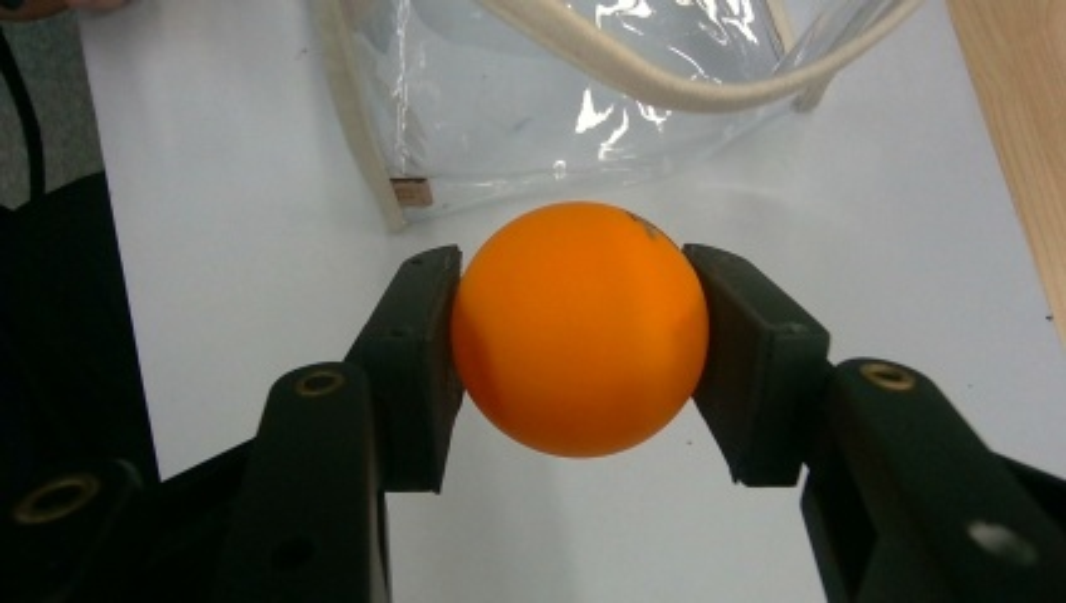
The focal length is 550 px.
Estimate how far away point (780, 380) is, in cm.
7.7
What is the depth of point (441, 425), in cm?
8.4
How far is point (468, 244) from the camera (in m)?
0.311
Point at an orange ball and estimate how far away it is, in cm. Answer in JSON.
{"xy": [579, 315], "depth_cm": 8.4}
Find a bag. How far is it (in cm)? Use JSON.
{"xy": [509, 96], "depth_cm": 31.5}
